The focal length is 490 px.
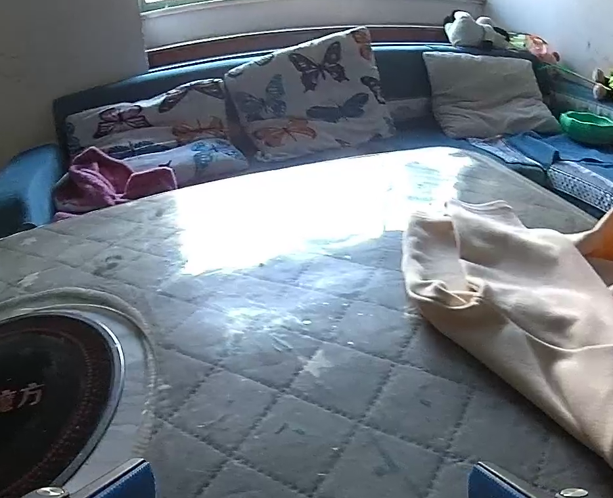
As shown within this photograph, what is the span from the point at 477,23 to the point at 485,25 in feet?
0.165

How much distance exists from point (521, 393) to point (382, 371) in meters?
0.090

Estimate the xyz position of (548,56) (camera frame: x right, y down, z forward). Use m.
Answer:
(1.257, -1.086, 2.243)

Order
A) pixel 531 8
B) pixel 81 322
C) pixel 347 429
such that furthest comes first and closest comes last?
pixel 531 8
pixel 81 322
pixel 347 429

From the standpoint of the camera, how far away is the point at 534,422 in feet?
0.818

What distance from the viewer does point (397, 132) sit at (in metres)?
2.056

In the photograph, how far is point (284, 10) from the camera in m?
2.510

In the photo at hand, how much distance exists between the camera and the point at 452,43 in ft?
7.411

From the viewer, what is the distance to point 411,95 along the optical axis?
2.110m

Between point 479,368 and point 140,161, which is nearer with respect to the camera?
point 479,368

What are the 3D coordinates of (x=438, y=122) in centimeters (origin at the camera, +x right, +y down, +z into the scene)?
(58.0, -58.4, 209.5)

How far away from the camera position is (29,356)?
0.345 meters

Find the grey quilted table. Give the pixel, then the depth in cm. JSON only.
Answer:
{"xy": [284, 356], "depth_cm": 31.8}

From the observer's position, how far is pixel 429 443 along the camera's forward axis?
0.244 meters

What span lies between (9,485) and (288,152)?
1.666 metres

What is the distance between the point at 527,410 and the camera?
0.258 m

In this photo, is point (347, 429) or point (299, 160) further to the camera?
point (299, 160)

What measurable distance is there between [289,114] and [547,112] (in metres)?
1.194

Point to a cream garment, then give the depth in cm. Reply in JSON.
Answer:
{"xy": [573, 316], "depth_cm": 28.7}
